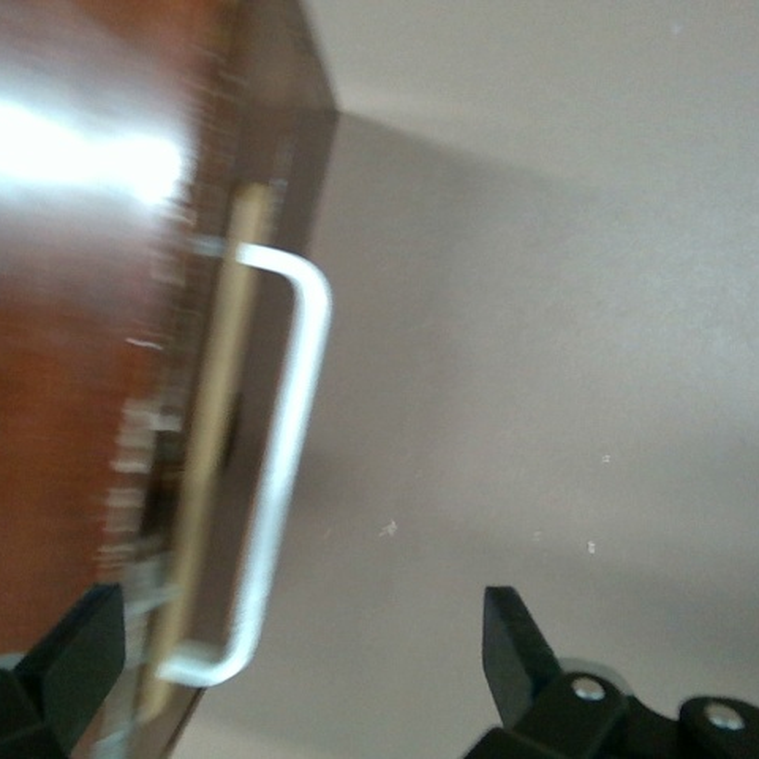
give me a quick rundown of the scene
A glossy reddish-brown wooden piece fills the left side, with a silvery-white bar handle and a tan strip along its edge. The rest is a plain grey-beige surface with a few small pale marks. Black gripper parts show at the bottom corners, and the left side is a bit blurry.
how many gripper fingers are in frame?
Two black gripper fingers are in frame, one at the lower left and one at the lower right.
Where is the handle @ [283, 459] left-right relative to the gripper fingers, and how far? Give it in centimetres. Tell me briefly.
Roughly 1.0cm to the left for the handle @ [283, 459].
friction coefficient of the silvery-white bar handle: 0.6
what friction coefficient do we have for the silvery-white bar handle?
The friction coefficient for the silvery-white bar handle is 0.6.
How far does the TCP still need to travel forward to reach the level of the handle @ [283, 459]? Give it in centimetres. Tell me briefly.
5.7cm along the approach axis.
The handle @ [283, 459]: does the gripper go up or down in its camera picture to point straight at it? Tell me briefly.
Up, in the image.
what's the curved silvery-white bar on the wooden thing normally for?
It's a pull handle, normally gripped to pull something open.
